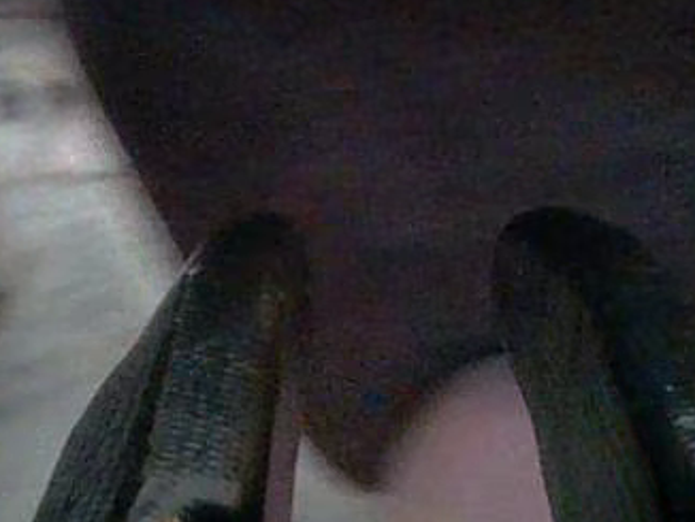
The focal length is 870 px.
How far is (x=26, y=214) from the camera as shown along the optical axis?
30.88 inches

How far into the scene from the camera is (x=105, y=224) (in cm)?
76.9

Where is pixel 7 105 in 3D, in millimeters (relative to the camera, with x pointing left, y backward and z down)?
(331, -837, -153)

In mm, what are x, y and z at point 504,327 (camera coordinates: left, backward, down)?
(-19, -105, 8)

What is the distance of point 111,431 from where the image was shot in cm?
6.4

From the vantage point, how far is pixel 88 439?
66 mm

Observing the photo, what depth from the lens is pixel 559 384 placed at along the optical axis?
83 millimetres

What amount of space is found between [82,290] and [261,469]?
71.3 centimetres

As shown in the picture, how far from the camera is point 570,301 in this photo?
7.8 cm

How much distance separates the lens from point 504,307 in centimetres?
10.4

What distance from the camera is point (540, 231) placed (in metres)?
0.09

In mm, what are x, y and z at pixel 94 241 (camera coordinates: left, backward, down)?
(220, -763, -18)

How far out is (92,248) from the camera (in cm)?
75.9
